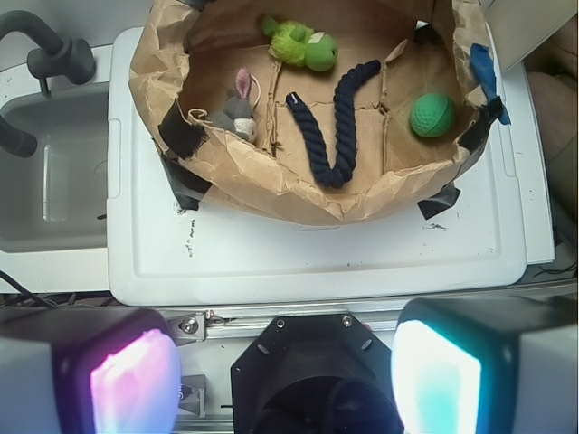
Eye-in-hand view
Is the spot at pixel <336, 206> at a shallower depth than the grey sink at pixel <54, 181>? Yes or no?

yes

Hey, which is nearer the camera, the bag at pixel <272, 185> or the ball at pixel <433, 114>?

The bag is closer.

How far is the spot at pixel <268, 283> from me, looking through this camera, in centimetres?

That's 27.6 centimetres.

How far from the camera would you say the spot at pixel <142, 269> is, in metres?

The camera is 0.281 metres from the spot at pixel <142, 269>.

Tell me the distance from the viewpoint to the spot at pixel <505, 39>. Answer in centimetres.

The spot at pixel <505, 39> sits about 26.9 centimetres away.

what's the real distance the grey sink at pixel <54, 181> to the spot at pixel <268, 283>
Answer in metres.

They're about 0.268 metres apart.

